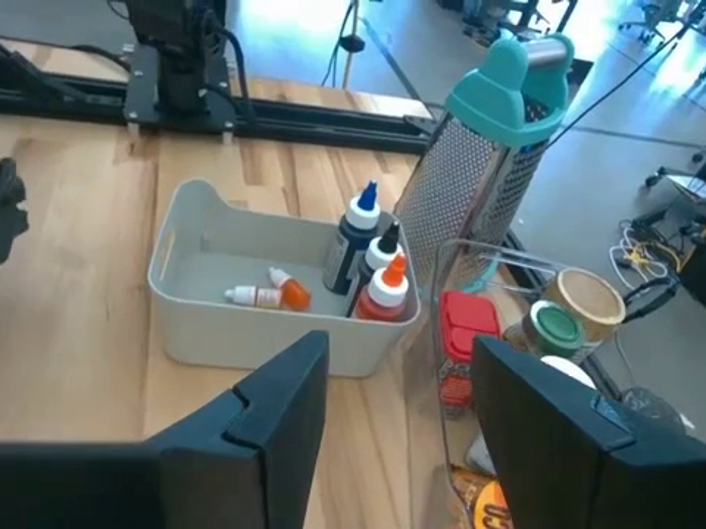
Suppose a hand presses on the camera-view left side of the grater and shoves it sideways; will the grater go away from the gripper or toward the gripper?

Away from the gripper

Which direction, left or right from the camera's perspective, does the white cap at pixel (364, 219) travel if someone pushes it directly away from the grater?

Left

